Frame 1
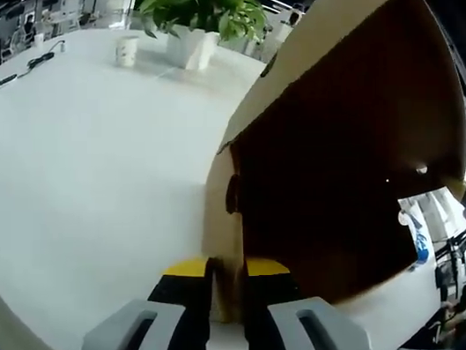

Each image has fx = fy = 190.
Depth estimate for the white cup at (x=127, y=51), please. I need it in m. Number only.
0.340
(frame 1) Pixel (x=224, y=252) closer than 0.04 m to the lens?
No
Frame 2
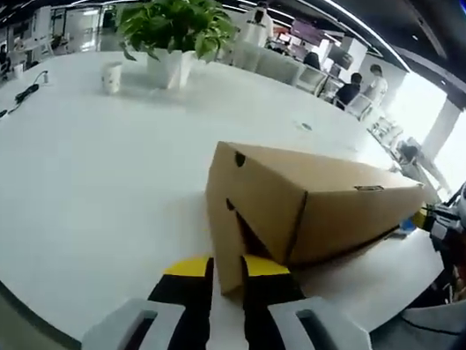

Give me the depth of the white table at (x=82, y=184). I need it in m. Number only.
0.209
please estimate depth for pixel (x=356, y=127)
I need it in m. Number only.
0.907
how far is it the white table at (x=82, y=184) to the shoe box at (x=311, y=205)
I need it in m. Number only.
0.288
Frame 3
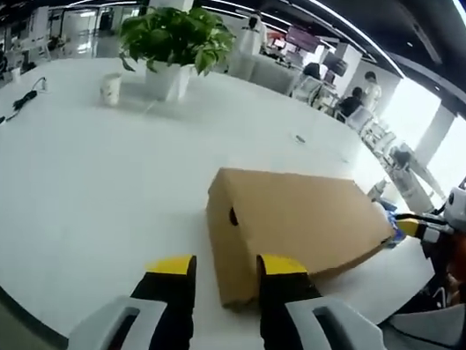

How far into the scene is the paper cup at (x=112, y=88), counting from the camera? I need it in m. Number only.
0.392
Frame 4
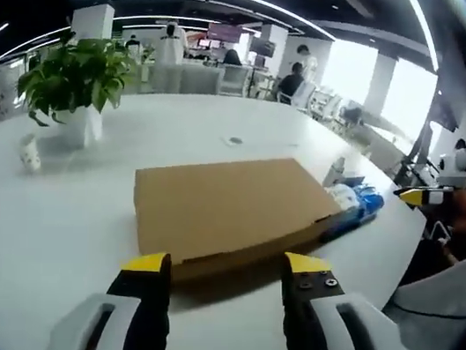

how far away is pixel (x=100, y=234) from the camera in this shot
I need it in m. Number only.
0.235
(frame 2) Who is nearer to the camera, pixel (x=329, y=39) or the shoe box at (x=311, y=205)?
shoe box at (x=311, y=205)
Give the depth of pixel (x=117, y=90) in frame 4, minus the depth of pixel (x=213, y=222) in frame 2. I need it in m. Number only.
0.150
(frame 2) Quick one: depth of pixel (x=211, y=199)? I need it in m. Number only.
0.224
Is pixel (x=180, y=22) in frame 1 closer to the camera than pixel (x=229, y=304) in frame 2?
No
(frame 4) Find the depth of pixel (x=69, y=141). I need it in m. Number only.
0.370
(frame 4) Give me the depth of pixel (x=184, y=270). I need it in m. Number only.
0.183
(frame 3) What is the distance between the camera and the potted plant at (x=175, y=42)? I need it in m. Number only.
0.378
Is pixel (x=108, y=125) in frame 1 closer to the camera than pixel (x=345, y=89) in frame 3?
Yes
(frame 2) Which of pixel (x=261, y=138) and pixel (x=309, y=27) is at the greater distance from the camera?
pixel (x=309, y=27)
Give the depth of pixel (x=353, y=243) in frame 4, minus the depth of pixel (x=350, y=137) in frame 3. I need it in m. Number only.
-0.633
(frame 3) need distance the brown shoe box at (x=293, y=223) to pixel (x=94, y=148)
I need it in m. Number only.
0.375
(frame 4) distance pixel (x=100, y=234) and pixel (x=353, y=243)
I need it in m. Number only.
0.487
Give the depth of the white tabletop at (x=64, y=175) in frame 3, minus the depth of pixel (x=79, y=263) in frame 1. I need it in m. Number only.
0.120
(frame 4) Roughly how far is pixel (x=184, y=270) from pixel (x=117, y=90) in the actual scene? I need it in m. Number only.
0.440
